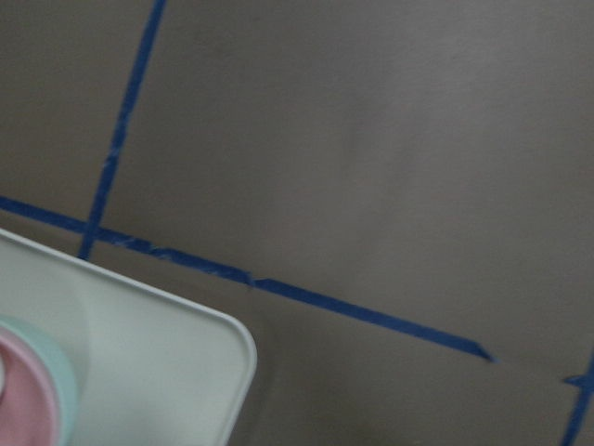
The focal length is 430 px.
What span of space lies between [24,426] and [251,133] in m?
0.262

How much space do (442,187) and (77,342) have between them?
0.973ft

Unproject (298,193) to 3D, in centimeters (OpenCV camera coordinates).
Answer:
(0.0, -2.1, 32.2)

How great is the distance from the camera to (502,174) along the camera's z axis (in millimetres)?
320

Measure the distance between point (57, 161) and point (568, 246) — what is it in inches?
15.32

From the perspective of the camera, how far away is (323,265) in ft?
1.056

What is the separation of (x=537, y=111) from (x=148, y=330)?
33.3cm

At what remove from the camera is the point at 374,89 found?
1.055 ft

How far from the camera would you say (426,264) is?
12.62 inches

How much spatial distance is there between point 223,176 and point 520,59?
0.239m

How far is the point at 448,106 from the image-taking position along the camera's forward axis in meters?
0.321

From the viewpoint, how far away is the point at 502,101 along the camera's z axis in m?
0.320

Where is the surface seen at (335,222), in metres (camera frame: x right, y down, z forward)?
(0.028, 0.001, 0.322)

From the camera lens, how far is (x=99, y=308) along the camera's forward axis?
321mm

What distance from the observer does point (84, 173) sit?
0.324 m

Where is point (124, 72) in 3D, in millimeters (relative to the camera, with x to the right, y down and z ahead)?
(-131, -113, 325)

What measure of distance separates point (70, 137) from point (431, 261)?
0.943 ft

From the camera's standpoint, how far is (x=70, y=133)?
325 mm
